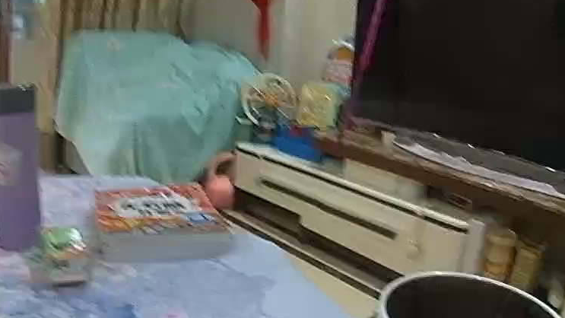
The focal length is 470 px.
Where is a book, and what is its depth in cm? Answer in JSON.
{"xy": [176, 222], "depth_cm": 55.2}
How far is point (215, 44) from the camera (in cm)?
255.1
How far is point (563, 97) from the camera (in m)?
1.045
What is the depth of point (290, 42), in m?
2.065
